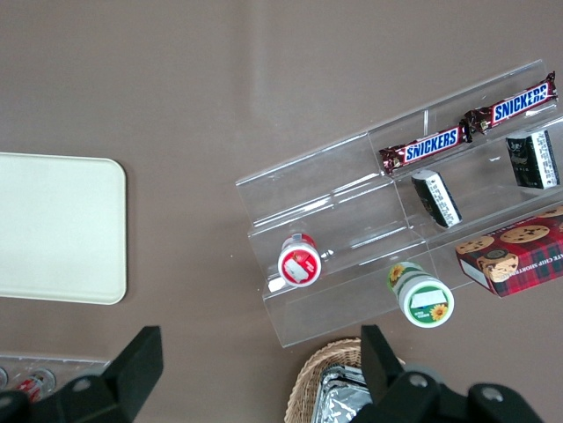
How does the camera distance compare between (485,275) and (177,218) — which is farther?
(177,218)

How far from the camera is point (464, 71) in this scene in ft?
1.783

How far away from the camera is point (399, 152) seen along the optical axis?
0.486 m

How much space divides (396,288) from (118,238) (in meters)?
0.469

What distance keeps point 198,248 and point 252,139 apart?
20.6 cm

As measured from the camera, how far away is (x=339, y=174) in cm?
56.9

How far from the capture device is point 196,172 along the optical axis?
582 mm

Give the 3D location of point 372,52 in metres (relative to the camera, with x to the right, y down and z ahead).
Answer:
(0.133, -0.242, 0.543)

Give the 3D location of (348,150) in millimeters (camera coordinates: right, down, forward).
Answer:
(99, -94, 561)

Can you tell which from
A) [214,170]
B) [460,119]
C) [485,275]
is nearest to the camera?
[485,275]

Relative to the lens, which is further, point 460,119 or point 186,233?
point 186,233

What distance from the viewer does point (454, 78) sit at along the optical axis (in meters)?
0.545

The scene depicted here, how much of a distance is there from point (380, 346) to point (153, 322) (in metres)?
0.587

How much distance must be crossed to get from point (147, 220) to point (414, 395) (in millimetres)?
575

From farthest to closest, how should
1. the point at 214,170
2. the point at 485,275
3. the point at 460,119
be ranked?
the point at 214,170 → the point at 460,119 → the point at 485,275

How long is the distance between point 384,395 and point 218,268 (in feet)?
1.733

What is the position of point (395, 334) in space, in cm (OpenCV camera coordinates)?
(18.8, 21.8, 60.8)

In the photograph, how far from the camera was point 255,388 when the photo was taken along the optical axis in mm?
632

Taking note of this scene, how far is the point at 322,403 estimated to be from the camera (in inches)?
21.23

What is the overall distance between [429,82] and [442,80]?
19mm

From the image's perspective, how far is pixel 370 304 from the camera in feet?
1.710

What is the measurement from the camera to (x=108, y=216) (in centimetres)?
60.3

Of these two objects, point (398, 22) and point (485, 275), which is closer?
point (485, 275)
